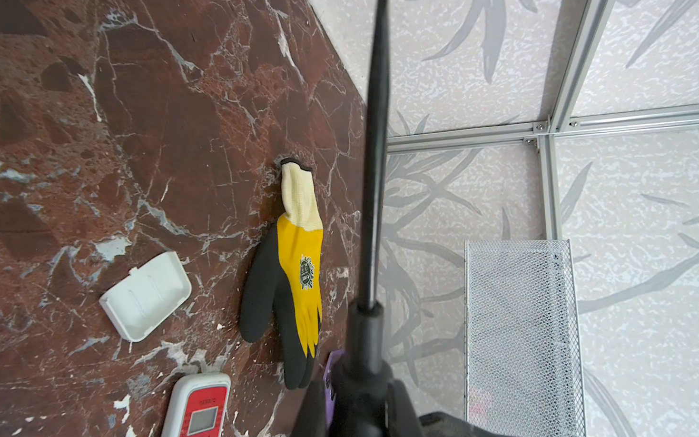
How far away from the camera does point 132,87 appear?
23.4 cm

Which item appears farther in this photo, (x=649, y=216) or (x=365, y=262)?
(x=649, y=216)

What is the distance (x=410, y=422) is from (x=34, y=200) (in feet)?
0.744

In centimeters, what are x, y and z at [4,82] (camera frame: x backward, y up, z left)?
(-17.5, 6.7, 18.0)

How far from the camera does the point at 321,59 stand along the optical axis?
0.492 meters

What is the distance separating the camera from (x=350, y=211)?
58.9cm

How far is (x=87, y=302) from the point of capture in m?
0.208

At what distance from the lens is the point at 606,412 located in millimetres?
553

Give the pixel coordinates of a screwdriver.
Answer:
(376, 154)

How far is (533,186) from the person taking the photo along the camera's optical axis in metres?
0.707

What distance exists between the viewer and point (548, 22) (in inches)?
19.34

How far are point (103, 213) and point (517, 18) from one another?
585 mm

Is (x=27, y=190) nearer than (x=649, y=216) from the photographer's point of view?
Yes

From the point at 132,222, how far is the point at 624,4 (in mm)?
659

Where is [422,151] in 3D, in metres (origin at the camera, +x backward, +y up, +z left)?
(-0.831, 0.164, -0.193)

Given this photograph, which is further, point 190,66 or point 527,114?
point 527,114

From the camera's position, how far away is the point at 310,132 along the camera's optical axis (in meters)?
0.460

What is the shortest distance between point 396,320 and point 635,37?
0.651 meters
